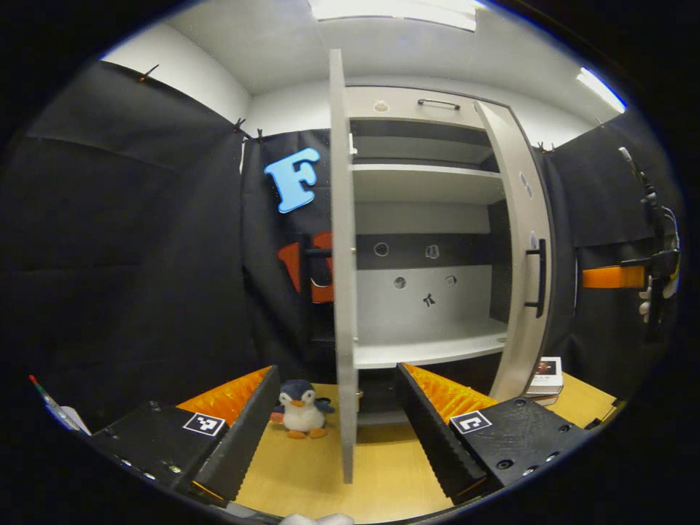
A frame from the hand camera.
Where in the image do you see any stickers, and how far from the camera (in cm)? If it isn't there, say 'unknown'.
[400, 283], 71.9 centimetres
